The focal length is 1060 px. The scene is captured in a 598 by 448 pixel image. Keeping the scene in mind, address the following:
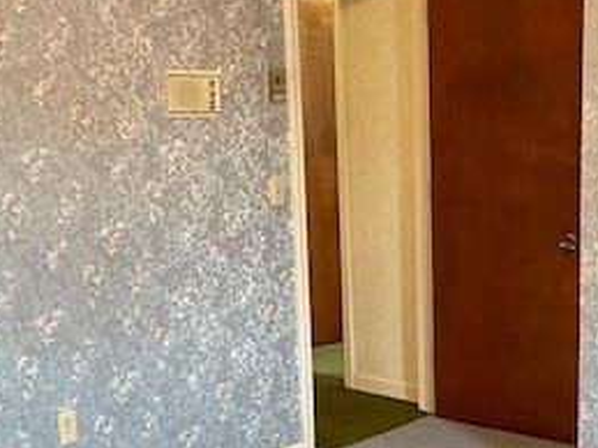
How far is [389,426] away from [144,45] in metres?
2.08

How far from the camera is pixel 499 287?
4.59 metres

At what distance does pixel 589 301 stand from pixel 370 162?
1910 mm

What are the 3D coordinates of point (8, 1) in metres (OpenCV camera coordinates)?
(-0.88, -0.68, 3.45)

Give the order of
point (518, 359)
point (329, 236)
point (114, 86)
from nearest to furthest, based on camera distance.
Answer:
1. point (114, 86)
2. point (518, 359)
3. point (329, 236)

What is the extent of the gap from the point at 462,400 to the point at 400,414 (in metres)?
0.35

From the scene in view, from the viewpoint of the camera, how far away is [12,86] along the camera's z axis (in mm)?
3467

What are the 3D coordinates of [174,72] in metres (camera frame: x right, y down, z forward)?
(-0.43, -0.53, 3.87)

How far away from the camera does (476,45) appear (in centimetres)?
453

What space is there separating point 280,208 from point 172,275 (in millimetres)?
569

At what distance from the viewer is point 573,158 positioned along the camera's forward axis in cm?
425

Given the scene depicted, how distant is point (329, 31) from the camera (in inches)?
257

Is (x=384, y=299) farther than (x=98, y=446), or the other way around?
(x=384, y=299)

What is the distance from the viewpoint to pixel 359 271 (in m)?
5.42

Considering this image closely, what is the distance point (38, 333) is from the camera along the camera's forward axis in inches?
140

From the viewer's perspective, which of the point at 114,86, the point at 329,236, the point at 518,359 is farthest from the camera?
the point at 329,236

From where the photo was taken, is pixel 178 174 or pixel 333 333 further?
pixel 333 333

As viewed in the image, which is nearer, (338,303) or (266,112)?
(266,112)

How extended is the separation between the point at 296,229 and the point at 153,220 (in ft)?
2.22

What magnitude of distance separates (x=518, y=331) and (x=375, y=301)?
998mm

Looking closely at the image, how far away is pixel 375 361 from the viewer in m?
5.42

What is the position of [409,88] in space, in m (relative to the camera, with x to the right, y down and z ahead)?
(0.52, -0.63, 5.02)

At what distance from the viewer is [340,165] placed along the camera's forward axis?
5.40m
